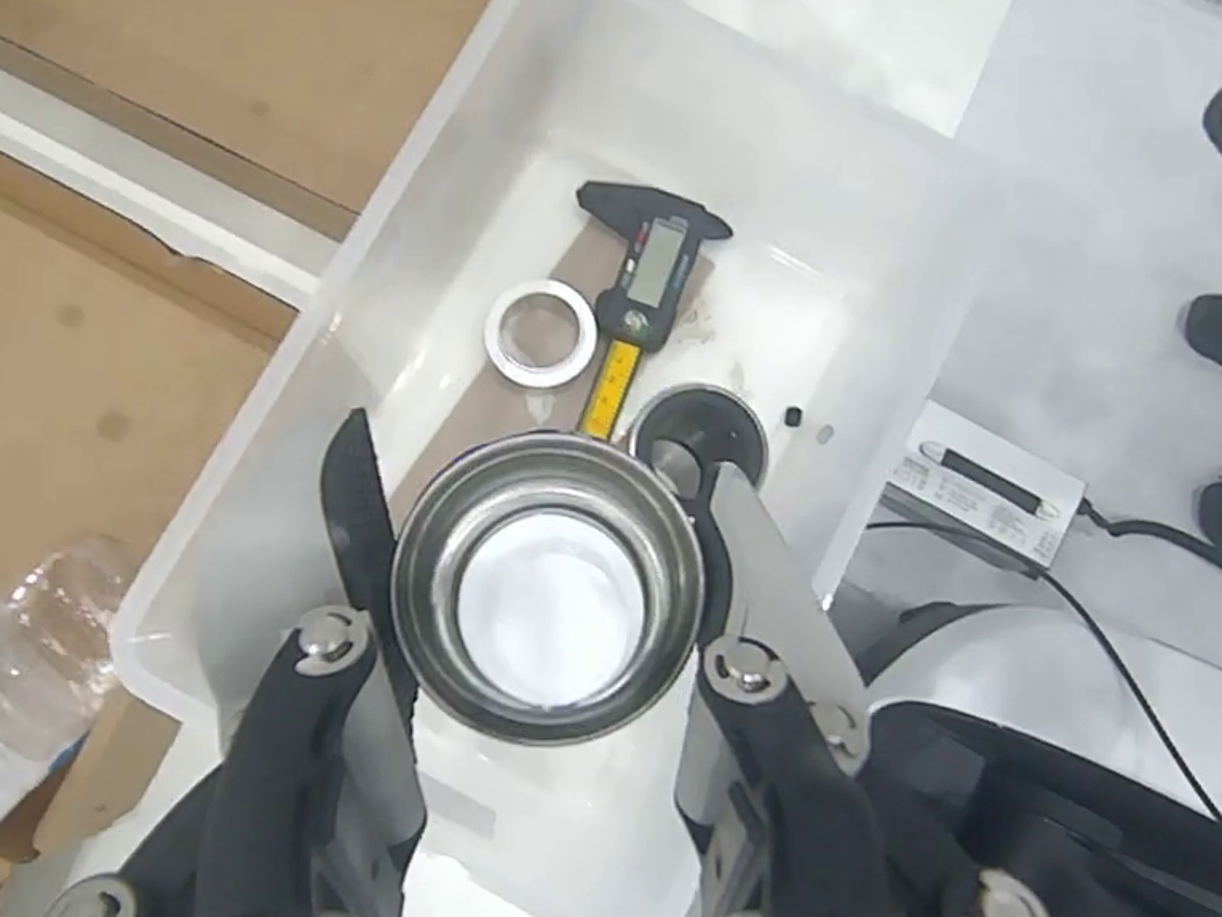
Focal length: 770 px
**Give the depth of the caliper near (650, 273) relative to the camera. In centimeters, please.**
approximately 33.8 centimeters

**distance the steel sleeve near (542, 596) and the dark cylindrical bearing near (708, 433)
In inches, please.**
approximately 7.7 inches

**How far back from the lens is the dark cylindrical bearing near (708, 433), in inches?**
approximately 11.5 inches

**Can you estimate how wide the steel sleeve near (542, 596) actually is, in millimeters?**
approximately 44 millimeters

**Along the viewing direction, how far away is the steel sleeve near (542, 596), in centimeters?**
approximately 10.9 centimeters

